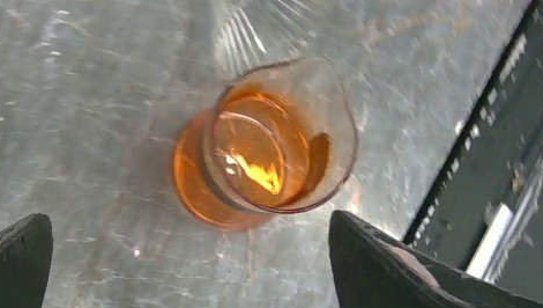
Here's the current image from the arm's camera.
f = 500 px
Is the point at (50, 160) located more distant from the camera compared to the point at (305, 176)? yes
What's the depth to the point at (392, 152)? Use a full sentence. Seen from the camera, the point at (392, 152) lies at a depth of 398 mm.
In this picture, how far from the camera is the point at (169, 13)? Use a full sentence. The point at (169, 13) appears at a camera distance of 366 mm.
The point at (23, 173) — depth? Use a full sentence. The picture puts the point at (23, 173) at a depth of 321 mm.
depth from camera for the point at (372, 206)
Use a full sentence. Measured from the camera, the point at (372, 206) is 387 mm away.
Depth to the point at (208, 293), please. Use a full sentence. Relative to the camera, the point at (208, 293) sits at a depth of 344 mm.
